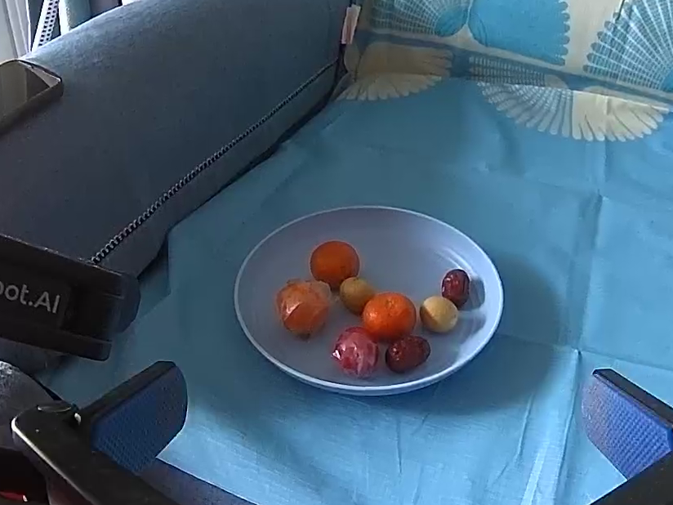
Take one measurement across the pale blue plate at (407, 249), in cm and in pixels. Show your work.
Actual span: about 19.6 cm
Edge pixels: (234, 301), (502, 301)
Span in the image = 502 - 234 = 268 px
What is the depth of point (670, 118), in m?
0.696
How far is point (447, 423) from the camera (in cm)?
38.2
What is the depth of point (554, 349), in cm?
43.4
